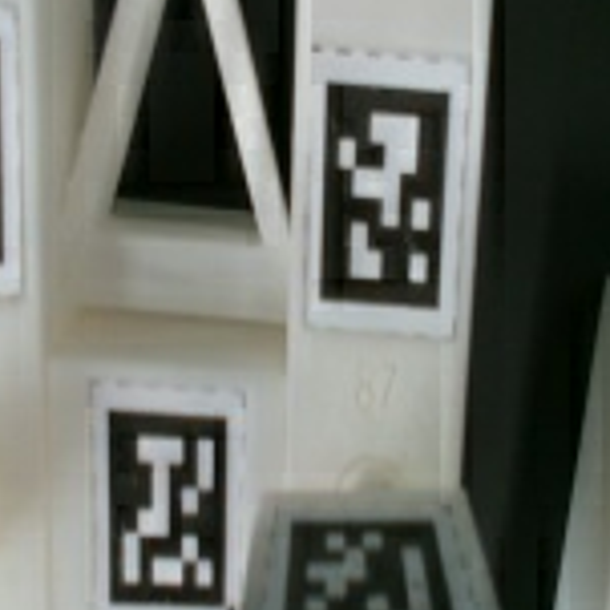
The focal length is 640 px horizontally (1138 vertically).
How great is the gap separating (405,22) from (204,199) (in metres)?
0.113

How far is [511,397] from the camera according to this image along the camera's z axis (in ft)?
0.690

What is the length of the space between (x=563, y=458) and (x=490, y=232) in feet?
0.169

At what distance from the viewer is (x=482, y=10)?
0.099 metres

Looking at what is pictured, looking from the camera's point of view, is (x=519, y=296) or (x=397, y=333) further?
(x=519, y=296)

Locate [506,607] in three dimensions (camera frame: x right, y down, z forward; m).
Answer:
(0.070, 0.059, 0.219)

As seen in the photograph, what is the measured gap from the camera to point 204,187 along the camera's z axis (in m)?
0.201

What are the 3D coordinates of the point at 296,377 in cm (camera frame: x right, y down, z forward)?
(-0.1, 0.7, 10.6)

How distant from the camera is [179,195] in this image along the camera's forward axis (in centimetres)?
20.1

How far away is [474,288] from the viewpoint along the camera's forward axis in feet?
0.675

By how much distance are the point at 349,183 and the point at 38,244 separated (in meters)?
0.050

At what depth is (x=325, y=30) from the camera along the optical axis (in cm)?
10.0

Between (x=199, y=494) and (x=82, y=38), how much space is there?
5.2 centimetres

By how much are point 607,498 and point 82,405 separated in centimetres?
15.6

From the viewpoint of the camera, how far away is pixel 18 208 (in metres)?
0.101

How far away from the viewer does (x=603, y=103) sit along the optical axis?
0.199 m

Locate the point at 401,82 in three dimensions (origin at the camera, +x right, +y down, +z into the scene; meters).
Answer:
(0.015, -0.020, 0.101)

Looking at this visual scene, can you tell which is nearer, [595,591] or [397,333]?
[397,333]

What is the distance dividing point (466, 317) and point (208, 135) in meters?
0.114

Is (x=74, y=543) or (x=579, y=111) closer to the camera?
(x=74, y=543)

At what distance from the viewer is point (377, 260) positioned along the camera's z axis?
104 millimetres
